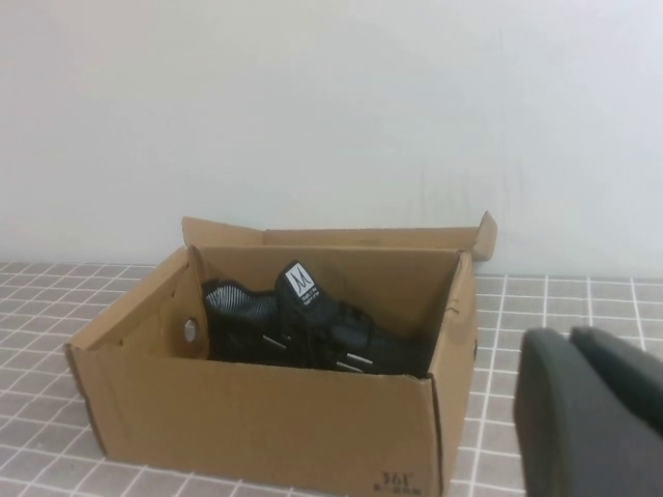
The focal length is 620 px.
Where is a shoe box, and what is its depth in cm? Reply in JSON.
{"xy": [333, 432], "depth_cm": 48.5}
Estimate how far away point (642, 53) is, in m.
0.66
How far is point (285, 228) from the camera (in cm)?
91.0
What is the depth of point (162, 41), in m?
0.83
